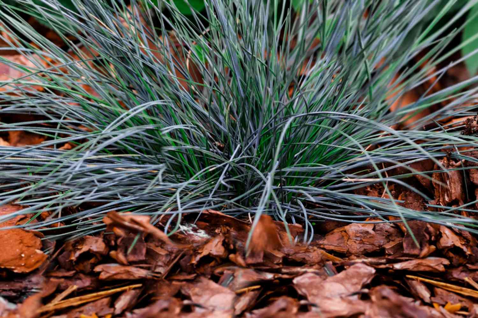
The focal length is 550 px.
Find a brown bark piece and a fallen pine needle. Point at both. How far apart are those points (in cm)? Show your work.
Brown bark piece: pixel (360, 238), depth ~ 34.9 cm
Fallen pine needle: pixel (84, 299), depth ~ 30.1 cm
Gap across the image ~ 16.3 cm
Depth gap = 34.9 - 30.1 = 4.8 cm
Total distance = sqrt(gap across the image**2 + depth gap**2) = sqrt(16.3**2 + 4.8**2) = 17.0 cm
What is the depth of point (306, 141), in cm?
36.6
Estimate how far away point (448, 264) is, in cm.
33.2
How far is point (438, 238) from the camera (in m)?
0.341
